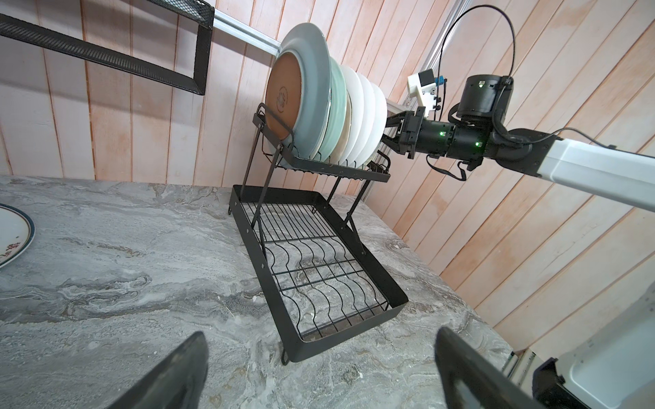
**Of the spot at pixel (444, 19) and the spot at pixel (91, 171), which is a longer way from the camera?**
the spot at pixel (444, 19)

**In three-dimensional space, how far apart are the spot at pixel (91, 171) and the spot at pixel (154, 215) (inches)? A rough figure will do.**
7 inches

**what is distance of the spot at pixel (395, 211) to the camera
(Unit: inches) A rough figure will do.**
38 inches

